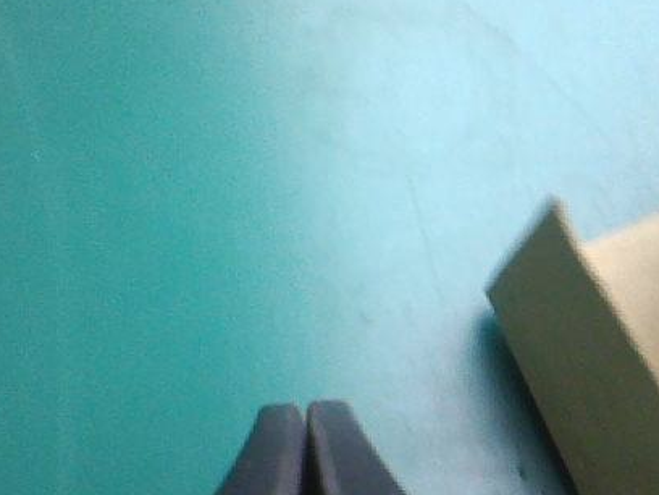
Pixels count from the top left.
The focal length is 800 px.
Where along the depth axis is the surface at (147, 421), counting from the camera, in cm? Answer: I'd estimate 31.3 centimetres.
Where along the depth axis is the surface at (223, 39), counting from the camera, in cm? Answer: I'd estimate 37.2 centimetres.
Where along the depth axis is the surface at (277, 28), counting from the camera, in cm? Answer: I'd estimate 37.3 centimetres.
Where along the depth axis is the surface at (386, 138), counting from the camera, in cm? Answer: I'd estimate 35.0 centimetres.
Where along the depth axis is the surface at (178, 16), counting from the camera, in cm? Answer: I'd estimate 37.8 centimetres.
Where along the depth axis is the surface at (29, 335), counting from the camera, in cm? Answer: I'd estimate 32.7 centimetres.
